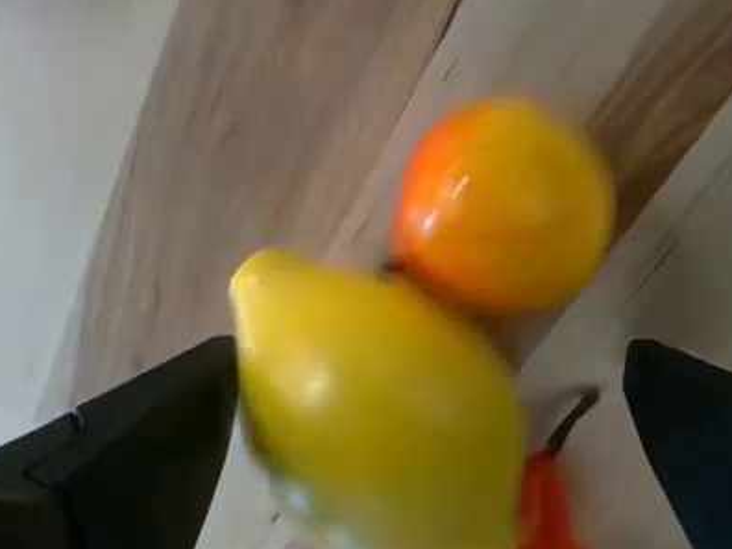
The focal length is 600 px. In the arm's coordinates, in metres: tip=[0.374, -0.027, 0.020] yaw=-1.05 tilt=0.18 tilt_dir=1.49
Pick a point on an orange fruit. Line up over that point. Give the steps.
Orange fruit: pixel (501, 206)
Going straight down, the gripper lands at: (432, 375)
Gap right in the picture ≈ 0.010 m
Gap up in the picture ≈ 0.034 m
Picture right, in the arm's axes = (cos(yaw), sin(yaw)) = (cos(-1.05), sin(-1.05)) = (0.498, -0.867)
Picture up, in the arm's axes = (-sin(yaw), cos(yaw)) = (0.867, 0.498)
Move = gap right * picture right + gap up * picture up = 0.010 * (0.498, -0.867) + 0.034 * (0.867, 0.498) = (0.034, 0.008) m
Goal = tip + move = (0.374, -0.027) + (0.034, 0.008) = (0.408, -0.019) m
Length of the move = sqrt(0.034^2 + 0.008^2) = 0.035 m
Lined up already (within 0.02 m)? 0.035 >= 0.02, so no
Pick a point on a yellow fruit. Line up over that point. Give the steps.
Yellow fruit: pixel (374, 416)
Going straight down, the gripper lands at: (432, 375)
Gap right in the picture ≈ -0.006 m
Gap up in the picture ≈ 0.005 m (measured parallel to the ground, though from here the point appears below the landing spot)
Picture right, in the arm's axes = (cos(yaw), sin(yaw)) = (cos(-1.05), sin(-1.05)) = (0.498, -0.867)
Picture up, in the arm's axes = (-sin(yaw), cos(yaw)) = (0.867, 0.498)
Move = gap right * picture right + gap up * picture up = -0.006 * (0.498, -0.867) + 0.005 * (0.867, 0.498) = (0.001, 0.008) m
Goal = tip + move = (0.374, -0.027) + (0.001, 0.008) = (0.375, -0.019) m
Length of the move = sqrt(0.001^2 + 0.008^2) = 0.008 m
Lined up already (within 0.02 m)? 0.008 < 0.02, so yes
